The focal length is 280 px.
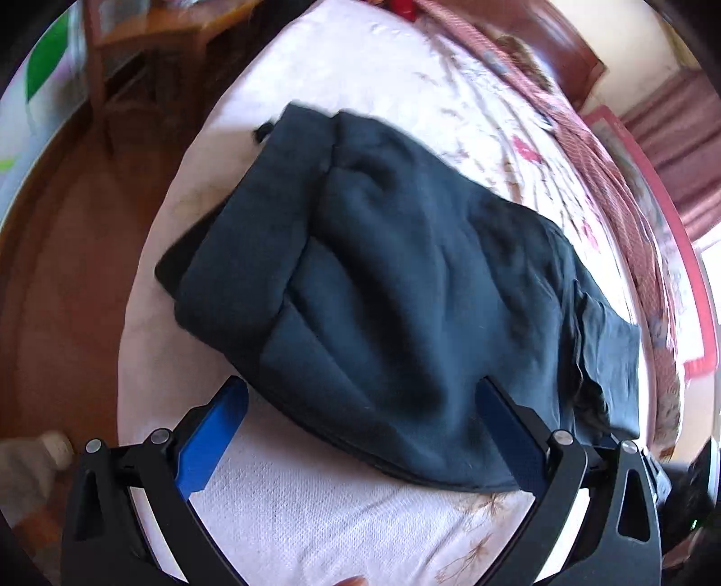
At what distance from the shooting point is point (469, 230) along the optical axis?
0.149m

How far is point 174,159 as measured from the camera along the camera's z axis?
59.9cm

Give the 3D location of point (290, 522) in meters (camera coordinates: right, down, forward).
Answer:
(-0.029, 0.090, 0.085)

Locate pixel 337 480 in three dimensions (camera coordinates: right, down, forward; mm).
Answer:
(-10, 74, 99)

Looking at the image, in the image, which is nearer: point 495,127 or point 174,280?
point 174,280

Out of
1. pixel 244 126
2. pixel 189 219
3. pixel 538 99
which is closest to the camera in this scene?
pixel 189 219

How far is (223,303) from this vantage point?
0.073 metres

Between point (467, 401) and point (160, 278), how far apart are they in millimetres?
136

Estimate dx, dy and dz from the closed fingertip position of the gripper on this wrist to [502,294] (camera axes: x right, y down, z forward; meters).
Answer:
(0.082, -0.040, 0.014)

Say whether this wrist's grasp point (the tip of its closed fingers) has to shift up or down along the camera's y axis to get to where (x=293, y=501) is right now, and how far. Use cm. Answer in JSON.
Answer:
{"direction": "down", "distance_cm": 4.6}

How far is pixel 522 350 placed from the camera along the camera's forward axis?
0.430ft

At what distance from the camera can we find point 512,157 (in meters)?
0.304

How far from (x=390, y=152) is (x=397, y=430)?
0.115 m

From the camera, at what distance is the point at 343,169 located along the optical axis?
0.101 m

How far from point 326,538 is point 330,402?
2.92 inches

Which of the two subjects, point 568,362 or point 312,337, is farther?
point 568,362

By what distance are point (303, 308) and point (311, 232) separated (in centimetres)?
2.8

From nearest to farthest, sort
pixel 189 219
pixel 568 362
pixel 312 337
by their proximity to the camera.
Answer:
1. pixel 312 337
2. pixel 189 219
3. pixel 568 362

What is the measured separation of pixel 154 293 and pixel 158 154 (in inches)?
33.29

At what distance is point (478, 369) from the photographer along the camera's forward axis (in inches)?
4.53

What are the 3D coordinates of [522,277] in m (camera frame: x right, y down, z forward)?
(0.103, -0.016, 0.154)

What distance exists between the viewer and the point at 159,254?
9.6 cm

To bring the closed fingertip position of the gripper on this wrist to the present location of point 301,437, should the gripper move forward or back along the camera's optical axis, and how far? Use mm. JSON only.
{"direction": "back", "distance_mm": 31}

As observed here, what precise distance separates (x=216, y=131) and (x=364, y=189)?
0.115 meters

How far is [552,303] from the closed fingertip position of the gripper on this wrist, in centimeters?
13.9

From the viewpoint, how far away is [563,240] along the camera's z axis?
0.605 feet
